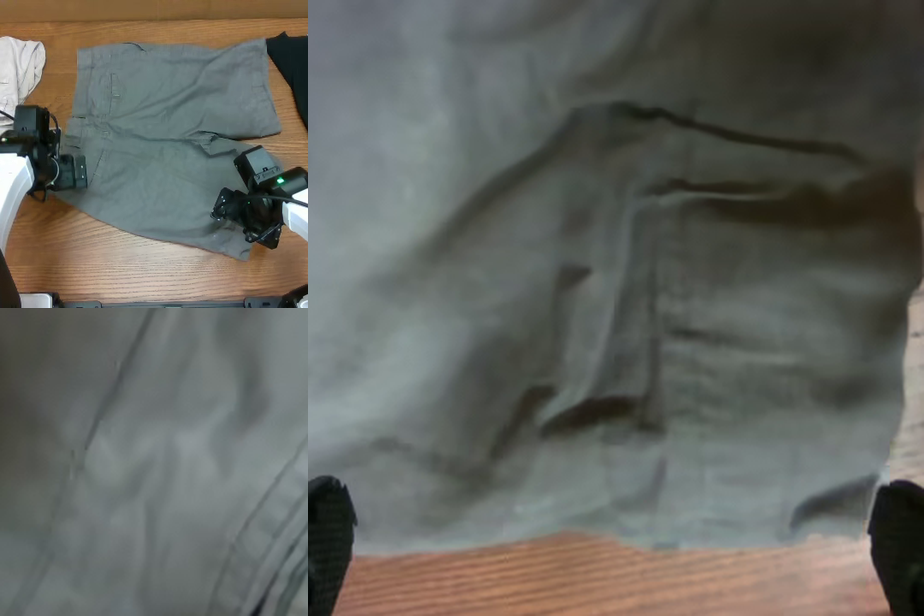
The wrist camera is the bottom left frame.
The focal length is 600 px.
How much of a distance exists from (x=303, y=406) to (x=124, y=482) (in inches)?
1.84

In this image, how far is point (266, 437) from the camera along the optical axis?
0.149m

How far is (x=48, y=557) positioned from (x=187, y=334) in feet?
0.208

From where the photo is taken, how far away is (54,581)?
0.150 metres

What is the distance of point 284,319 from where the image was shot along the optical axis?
144 mm

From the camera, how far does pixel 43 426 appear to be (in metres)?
0.141

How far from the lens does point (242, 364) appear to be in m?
0.145

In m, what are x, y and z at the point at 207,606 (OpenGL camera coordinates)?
(0.014, -0.038, -0.158)

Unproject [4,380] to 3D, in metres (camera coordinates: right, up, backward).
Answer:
(-0.034, 0.018, -0.138)

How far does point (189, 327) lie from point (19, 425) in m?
0.045

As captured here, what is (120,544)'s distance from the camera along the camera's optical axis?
151 mm

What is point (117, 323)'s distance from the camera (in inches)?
5.46

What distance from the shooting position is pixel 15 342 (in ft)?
0.448

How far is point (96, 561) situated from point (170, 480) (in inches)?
1.10

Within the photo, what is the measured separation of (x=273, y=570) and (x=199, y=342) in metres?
0.062

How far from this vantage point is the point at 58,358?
139mm

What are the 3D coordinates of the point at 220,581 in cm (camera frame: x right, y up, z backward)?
(1.7, -3.2, -15.6)
